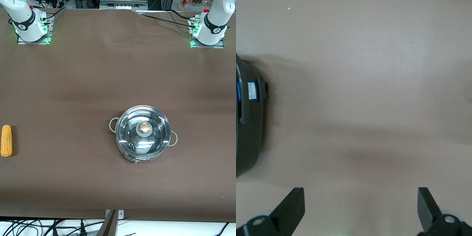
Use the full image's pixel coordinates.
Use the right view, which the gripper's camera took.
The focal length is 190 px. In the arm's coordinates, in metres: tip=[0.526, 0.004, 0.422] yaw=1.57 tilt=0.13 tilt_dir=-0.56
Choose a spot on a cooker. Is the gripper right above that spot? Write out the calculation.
Cooker: pixel (238, 127)
Where the gripper would land: (380, 111)
Offset right in the image: about -0.339 m
Offset up in the image: about -0.009 m
Image right, in the arm's axes = (cos(yaw), sin(yaw)) = (cos(1.57), sin(1.57)) = (0.001, 1.000)
Image up, in the arm's axes = (-sin(yaw), cos(yaw)) = (-1.000, 0.001)
Move = offset right * image right + offset up * image up = -0.339 * (0.001, 1.000) + (-0.009) * (-1.000, 0.001) = (0.009, -0.339) m
Target = tip + move = (0.526, 0.004) + (0.009, -0.339) = (0.535, -0.335) m
Distance to move = sqrt(0.009^2 + (-0.339)^2) = 0.339 m
Lined up (within 0.02 m)? 0.339 >= 0.02, so no
